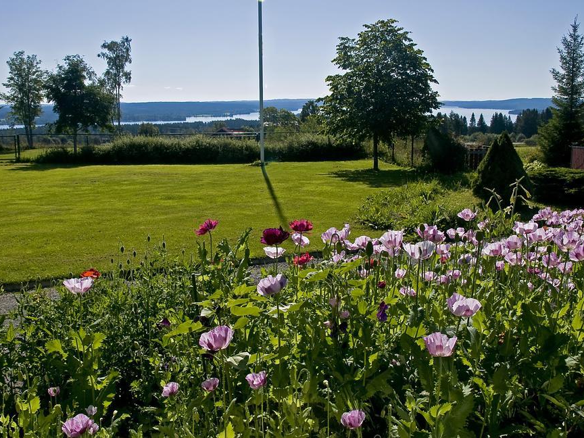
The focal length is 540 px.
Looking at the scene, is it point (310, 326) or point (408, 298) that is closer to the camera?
point (310, 326)

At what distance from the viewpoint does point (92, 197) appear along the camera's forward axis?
1269cm

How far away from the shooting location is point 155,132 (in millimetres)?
39579

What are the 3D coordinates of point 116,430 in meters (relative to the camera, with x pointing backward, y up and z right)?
(-1.86, -0.72, -0.60)

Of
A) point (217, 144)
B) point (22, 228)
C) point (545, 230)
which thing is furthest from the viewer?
point (217, 144)

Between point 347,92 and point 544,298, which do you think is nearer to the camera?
point 544,298

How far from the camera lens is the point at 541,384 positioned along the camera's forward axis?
2034 mm

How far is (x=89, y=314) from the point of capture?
9.58ft

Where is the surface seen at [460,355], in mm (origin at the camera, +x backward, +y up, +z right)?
(-2087, -529, 652)

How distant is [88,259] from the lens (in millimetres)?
6621

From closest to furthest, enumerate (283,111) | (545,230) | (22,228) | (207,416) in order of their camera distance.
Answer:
(207,416)
(545,230)
(22,228)
(283,111)

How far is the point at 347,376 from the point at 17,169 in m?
23.1

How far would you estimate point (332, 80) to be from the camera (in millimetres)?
21526

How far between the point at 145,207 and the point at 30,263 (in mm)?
4509

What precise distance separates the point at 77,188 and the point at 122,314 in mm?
12838

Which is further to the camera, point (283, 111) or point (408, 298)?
point (283, 111)

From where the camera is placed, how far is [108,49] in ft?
167

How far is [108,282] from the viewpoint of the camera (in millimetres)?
3485

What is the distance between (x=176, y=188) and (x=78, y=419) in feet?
43.0

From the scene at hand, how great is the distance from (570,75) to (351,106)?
1823cm

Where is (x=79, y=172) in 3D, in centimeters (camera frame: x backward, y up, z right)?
(-2043, 176, -796)

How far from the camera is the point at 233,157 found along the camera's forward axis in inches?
1057

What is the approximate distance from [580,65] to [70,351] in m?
35.5
